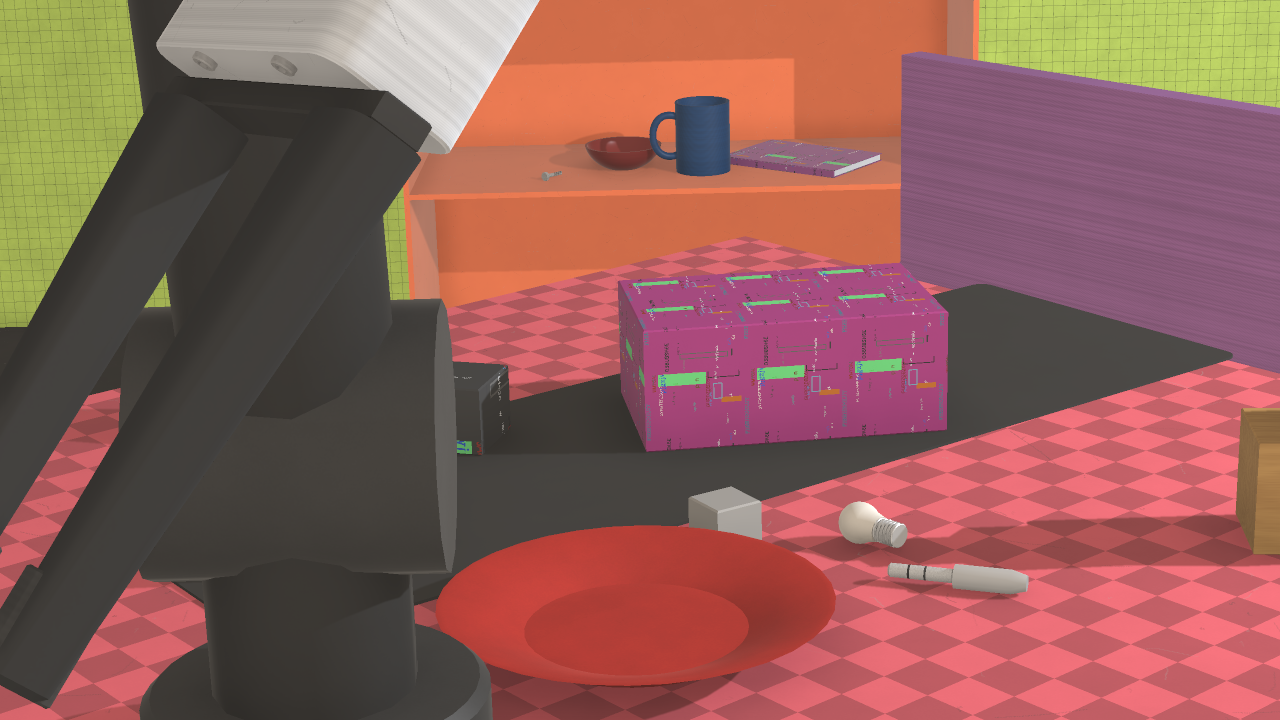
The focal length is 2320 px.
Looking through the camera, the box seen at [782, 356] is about 1.206 metres away.
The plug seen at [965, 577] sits 1.026 metres from the camera.
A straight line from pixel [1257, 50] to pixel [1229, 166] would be 2.844 metres long.
